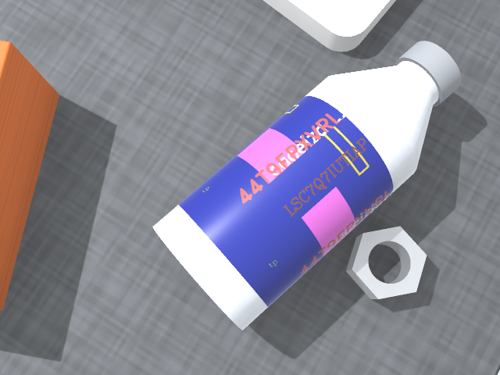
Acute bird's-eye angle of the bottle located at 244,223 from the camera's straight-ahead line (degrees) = 48°
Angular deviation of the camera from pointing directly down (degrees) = 12°
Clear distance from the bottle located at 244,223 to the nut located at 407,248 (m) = 0.008 metres
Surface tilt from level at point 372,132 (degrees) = 12°
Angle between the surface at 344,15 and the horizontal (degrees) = 0°
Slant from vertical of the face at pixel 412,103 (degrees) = 55°
